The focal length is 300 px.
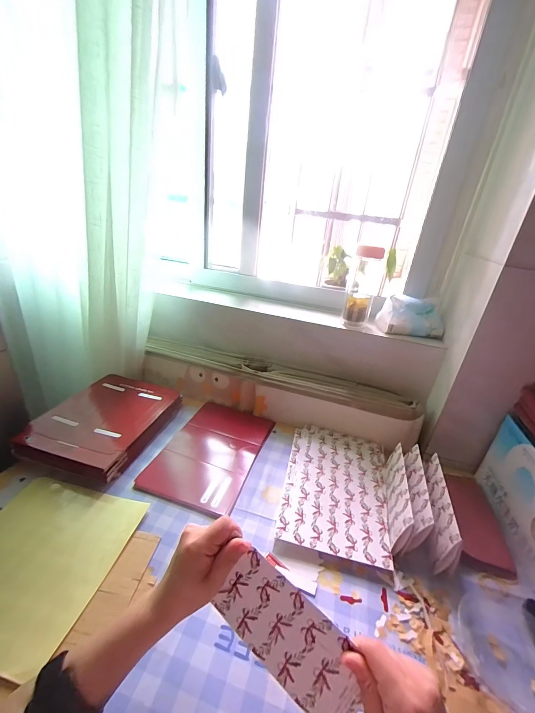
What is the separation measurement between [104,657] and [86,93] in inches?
30.26

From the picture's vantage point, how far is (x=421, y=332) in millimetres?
679

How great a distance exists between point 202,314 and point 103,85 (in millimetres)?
487

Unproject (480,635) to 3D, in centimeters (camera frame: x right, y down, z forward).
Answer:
(26.8, 35.1, 38.2)

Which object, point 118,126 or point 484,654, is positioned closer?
point 484,654

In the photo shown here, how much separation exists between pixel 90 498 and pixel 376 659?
45.0 centimetres

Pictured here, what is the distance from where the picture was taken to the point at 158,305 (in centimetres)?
74.0

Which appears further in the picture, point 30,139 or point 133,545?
point 30,139

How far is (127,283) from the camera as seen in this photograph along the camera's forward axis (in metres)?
0.685

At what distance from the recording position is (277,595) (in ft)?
0.951

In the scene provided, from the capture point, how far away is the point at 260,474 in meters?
0.584

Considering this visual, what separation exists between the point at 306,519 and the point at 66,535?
35.2 cm

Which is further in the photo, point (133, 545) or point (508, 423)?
point (508, 423)

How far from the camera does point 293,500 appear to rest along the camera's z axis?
0.516 metres

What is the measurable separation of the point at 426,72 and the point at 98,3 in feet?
2.702

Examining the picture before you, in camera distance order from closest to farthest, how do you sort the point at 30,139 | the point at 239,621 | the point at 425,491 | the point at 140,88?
the point at 239,621, the point at 425,491, the point at 140,88, the point at 30,139

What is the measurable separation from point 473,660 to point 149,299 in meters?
0.802

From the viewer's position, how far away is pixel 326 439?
0.661 metres

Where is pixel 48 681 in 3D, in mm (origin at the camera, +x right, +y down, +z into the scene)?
(-184, 274, 255)

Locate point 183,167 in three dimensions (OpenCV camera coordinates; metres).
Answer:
(-0.194, -0.440, 0.704)

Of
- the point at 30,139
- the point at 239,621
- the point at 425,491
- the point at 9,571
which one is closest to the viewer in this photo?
the point at 239,621

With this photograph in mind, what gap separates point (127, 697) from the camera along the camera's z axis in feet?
0.993

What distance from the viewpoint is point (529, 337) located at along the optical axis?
51.5 centimetres
